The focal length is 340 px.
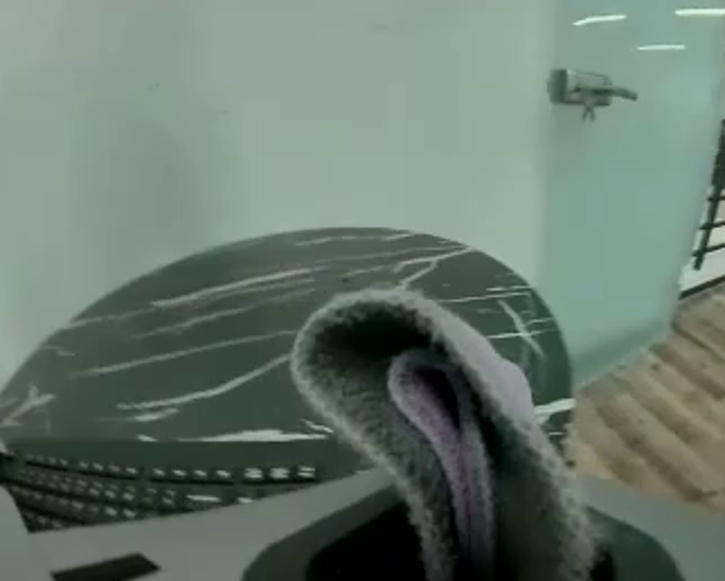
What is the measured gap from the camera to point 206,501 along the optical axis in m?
0.207

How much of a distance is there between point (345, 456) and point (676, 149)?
137.4 centimetres

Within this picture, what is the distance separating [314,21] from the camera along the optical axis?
2.031 feet

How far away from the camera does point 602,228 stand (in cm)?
85.2

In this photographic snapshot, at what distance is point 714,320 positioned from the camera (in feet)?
4.004

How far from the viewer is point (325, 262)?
1.929 feet

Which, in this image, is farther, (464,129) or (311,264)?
(464,129)

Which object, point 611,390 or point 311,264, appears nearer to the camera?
point 311,264

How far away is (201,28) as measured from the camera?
591mm

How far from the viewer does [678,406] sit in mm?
897

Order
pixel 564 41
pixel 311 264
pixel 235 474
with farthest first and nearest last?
1. pixel 564 41
2. pixel 311 264
3. pixel 235 474

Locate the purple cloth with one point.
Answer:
(442, 399)

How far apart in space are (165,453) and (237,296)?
0.297m

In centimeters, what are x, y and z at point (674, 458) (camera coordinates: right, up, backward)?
(99.6, -58.2, -74.4)

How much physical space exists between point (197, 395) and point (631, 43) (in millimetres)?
1308

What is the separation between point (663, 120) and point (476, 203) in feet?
2.460

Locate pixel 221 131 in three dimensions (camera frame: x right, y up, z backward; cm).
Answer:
(-30.1, 32.0, -68.3)

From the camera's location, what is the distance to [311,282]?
0.524 metres
